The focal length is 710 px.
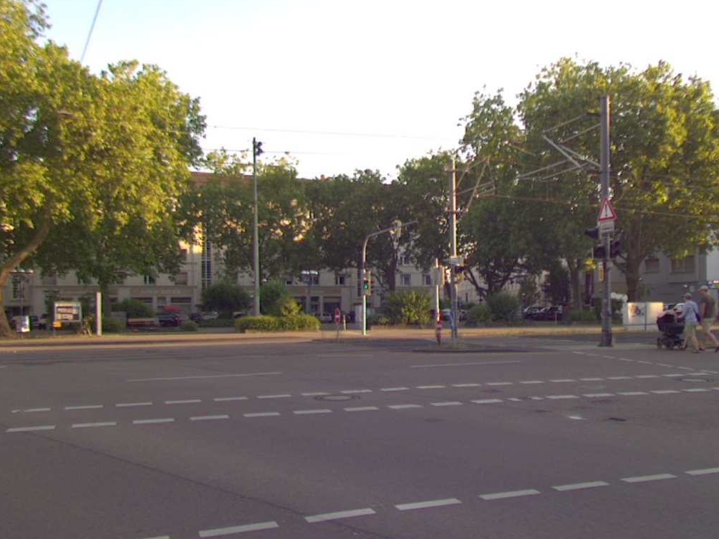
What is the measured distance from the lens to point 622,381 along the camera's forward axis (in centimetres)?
1333

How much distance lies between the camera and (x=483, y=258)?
65585 millimetres

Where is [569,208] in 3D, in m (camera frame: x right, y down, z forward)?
(15.19, -4.31, 50.73)

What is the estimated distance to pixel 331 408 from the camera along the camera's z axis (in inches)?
404

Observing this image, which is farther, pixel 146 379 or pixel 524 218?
pixel 524 218

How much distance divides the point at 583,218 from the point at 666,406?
142 ft

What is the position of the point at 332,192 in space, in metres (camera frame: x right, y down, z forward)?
(-2.86, -8.12, 78.04)

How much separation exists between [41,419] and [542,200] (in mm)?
48069

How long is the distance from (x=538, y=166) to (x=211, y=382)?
4591cm

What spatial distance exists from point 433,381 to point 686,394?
451 centimetres

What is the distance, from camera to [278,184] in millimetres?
73797

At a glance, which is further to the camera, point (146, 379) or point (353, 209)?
point (353, 209)

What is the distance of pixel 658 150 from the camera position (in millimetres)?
47416

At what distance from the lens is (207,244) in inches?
3042

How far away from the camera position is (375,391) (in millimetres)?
12211

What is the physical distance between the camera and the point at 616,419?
9.07m

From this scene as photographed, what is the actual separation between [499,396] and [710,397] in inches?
134

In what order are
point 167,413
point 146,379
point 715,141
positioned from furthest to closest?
1. point 715,141
2. point 146,379
3. point 167,413

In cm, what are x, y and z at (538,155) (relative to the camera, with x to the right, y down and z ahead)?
(1437, -885, 5651)

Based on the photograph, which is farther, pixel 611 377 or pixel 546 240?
pixel 546 240

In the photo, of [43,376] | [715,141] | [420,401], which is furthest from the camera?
[715,141]

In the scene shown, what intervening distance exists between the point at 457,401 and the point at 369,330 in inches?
1388

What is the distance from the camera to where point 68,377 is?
15.8m
